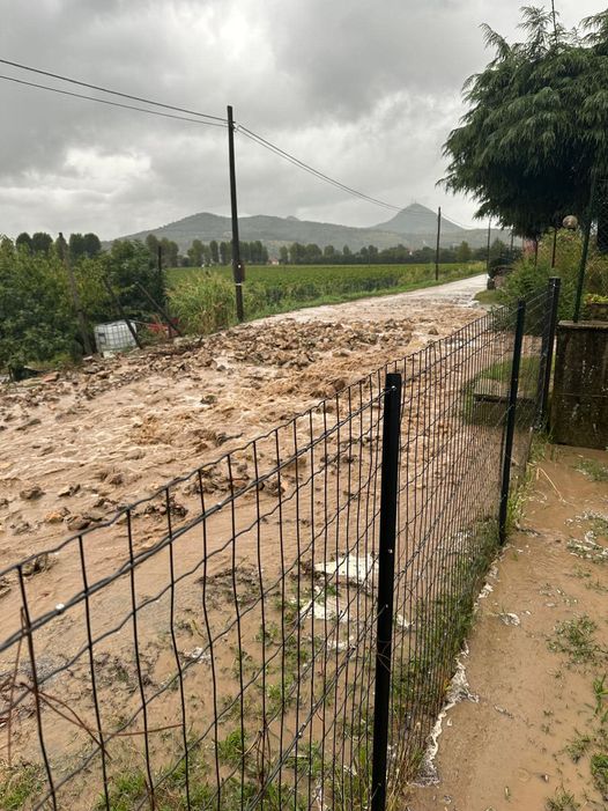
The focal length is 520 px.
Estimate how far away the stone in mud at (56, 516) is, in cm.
429.5
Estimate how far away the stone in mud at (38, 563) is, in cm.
359.6
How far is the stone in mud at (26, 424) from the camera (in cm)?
668.8
